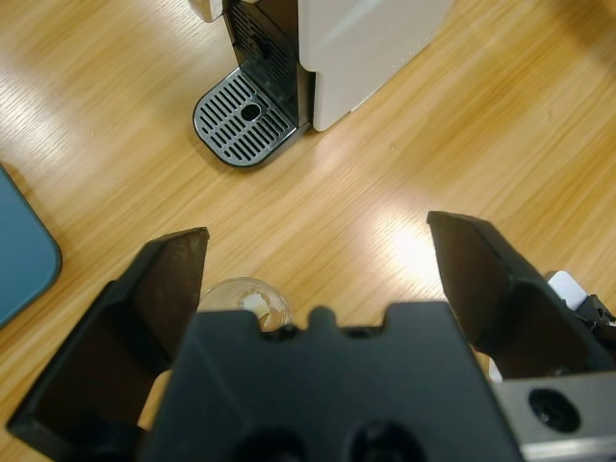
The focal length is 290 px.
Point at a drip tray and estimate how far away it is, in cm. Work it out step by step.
Pixel: (241, 124)
Endpoints: (210, 91), (269, 155)
Apparent span = √((269 - 210)² + (155 - 91)²) = 87 px
Physical span ≈ 8.3 cm
Depth = focal length × physical span / apparent span = 290 × 8.3 / 87 = 27.7 cm
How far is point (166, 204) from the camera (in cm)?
28.5
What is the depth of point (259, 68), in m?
0.242
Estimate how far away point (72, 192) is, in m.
0.281
